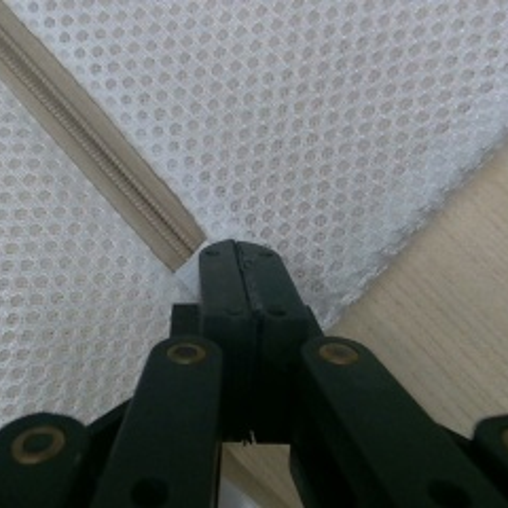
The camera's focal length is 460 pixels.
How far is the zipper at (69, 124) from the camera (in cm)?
11.5
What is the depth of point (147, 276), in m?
0.112
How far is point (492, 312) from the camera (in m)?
0.107
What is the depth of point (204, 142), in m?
0.116
